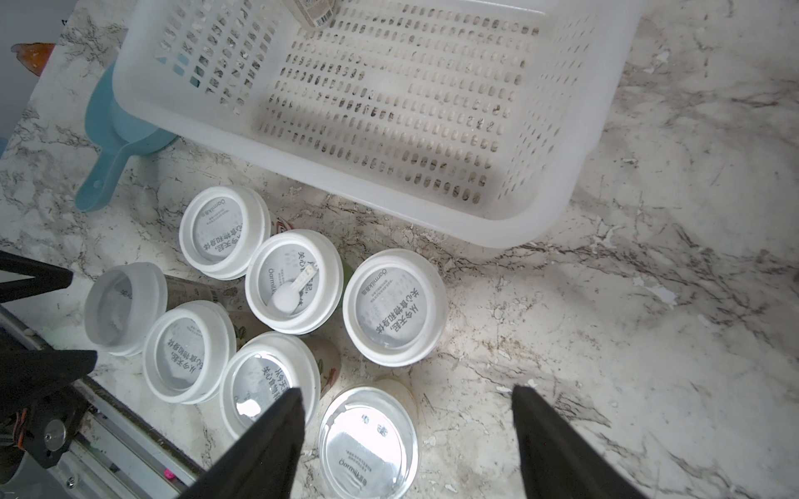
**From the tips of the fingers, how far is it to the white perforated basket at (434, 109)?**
25.4 cm.

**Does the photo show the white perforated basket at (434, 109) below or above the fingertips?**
Above.

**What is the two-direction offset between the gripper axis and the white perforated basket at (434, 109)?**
Right 2.9 cm and up 7.8 cm.

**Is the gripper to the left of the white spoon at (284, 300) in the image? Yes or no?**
No.

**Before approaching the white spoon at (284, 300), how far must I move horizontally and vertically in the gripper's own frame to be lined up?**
Left 8.6 cm and down 3.4 cm.

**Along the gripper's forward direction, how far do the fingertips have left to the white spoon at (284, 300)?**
10.1 cm.

